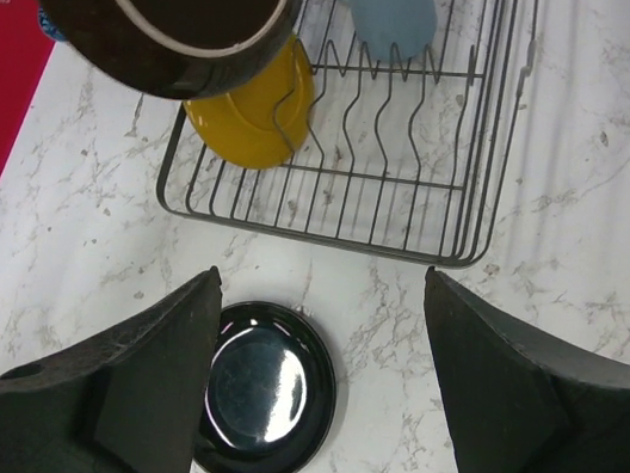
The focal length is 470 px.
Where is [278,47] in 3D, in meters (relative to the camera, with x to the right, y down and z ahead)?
(-0.022, -0.113, 0.274)

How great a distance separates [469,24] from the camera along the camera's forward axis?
449 mm

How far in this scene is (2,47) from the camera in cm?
61.6

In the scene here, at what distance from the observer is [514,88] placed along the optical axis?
42.2 cm

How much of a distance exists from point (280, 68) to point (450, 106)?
0.163 meters

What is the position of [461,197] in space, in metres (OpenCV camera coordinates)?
(0.131, -0.035, 0.413)

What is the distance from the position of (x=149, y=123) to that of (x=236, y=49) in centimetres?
31.3

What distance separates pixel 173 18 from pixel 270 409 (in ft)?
1.037

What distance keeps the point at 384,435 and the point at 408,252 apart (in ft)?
0.496

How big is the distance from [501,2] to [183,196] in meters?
0.376

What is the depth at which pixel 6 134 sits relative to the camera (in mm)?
577

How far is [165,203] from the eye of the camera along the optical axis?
0.488m

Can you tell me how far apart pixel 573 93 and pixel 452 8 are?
148 millimetres

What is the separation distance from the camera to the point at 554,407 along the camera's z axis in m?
0.064

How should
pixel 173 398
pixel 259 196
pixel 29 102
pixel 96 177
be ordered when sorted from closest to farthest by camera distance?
1. pixel 173 398
2. pixel 259 196
3. pixel 96 177
4. pixel 29 102

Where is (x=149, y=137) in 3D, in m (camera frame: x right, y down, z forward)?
(-0.184, -0.110, 0.519)

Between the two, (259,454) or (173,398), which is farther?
(259,454)

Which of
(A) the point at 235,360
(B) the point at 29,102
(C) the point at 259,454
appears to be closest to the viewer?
(C) the point at 259,454

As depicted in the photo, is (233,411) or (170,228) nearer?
(233,411)

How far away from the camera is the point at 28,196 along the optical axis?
1.788 ft

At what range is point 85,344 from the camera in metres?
0.092

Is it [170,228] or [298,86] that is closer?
[298,86]

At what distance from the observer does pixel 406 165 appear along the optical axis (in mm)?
433
